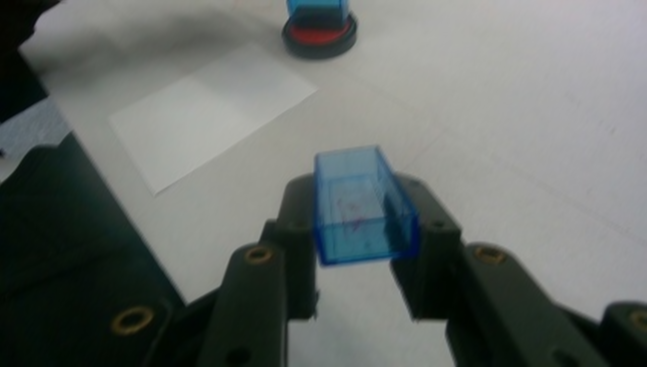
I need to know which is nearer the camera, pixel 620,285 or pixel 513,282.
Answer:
pixel 513,282
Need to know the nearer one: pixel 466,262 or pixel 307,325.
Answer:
pixel 466,262
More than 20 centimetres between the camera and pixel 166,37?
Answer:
Yes.
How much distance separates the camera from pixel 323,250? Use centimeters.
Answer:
7.9
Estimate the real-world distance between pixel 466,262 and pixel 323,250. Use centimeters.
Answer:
3.2
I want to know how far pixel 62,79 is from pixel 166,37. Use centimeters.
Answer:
10.6
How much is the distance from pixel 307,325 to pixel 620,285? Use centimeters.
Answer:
16.2
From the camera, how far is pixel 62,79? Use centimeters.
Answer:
31.8
